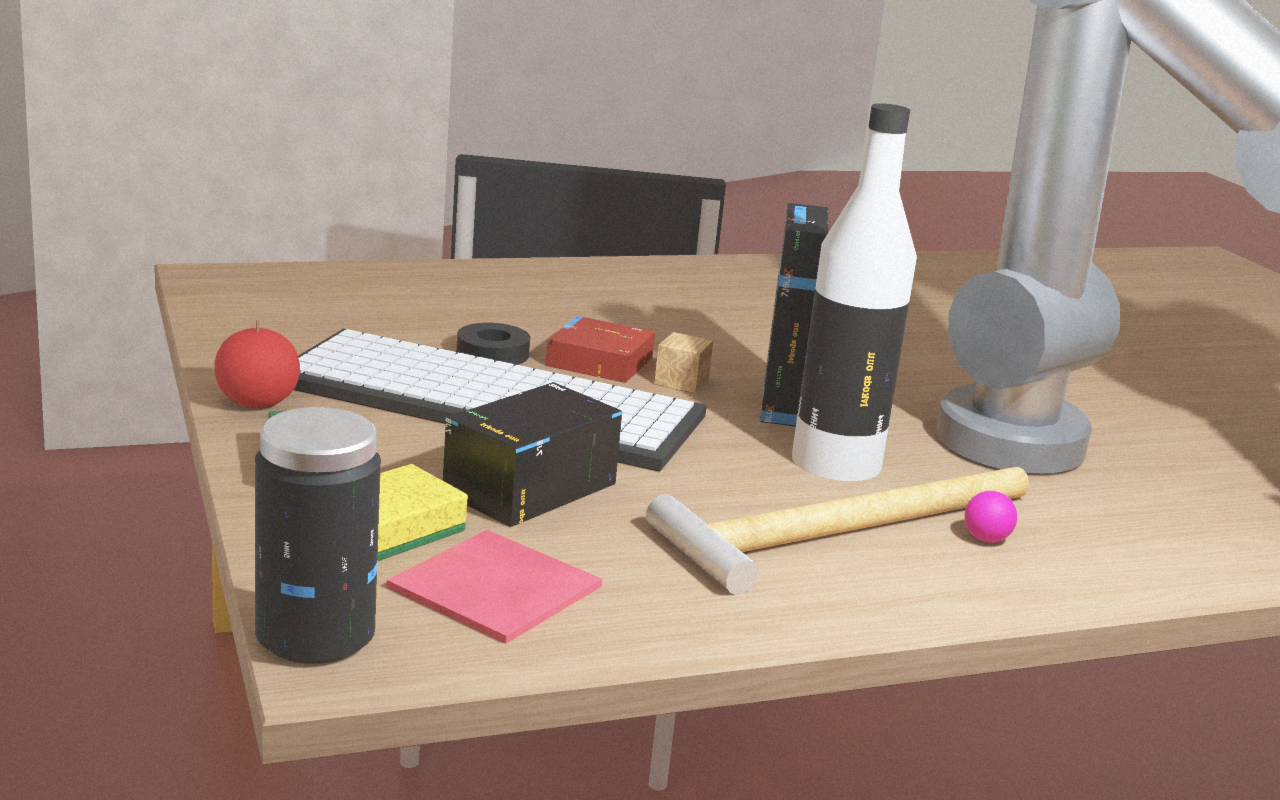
| measured distance the keyboard at (479, 382) to the bottle at (858, 316) | 1.1 feet. |
| estimated depth of the surface at (669, 176) | 8.0 feet. |
| the hammer at (812, 521) camera range | 3.8 feet. |
| estimated depth of the tile at (495, 585) | 3.5 feet. |
| range to the keyboard at (479, 382) | 4.5 feet. |
| range to the bottle at (858, 316) | 4.0 feet. |
| viewer distance to the surface at (414, 356) | 4.6 feet. |
